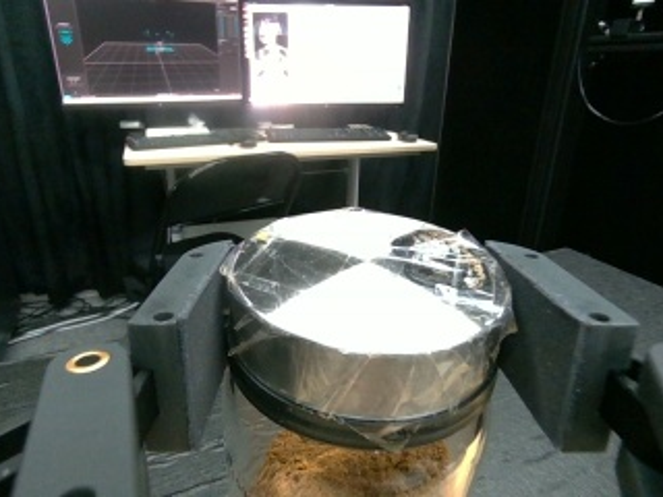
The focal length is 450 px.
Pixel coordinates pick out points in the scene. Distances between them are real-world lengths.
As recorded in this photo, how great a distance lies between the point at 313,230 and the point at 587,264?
0.366 metres

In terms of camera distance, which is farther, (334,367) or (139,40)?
(139,40)

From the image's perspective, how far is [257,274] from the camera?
85 mm

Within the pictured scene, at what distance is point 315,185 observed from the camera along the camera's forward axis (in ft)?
6.660

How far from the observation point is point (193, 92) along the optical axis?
5.932 feet

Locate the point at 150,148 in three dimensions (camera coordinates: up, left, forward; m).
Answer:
(0.340, 0.614, 1.494)

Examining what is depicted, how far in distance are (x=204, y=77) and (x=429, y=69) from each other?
1.072 meters

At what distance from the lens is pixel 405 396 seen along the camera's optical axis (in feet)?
0.227

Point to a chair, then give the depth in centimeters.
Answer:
[226, 197], 113.9 centimeters

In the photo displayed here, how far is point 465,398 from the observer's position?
7.4 centimetres

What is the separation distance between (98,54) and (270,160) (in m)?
0.910

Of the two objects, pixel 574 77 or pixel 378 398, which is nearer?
pixel 378 398

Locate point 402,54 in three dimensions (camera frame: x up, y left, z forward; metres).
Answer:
(0.799, -0.293, 1.867)

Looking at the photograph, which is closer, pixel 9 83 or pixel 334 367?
pixel 334 367

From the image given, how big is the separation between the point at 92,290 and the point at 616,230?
1943 mm

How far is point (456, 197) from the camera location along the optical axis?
137.7cm

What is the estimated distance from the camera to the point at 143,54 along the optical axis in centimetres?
167.9

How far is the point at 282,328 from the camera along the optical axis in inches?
2.78

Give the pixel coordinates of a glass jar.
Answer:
(361, 311)
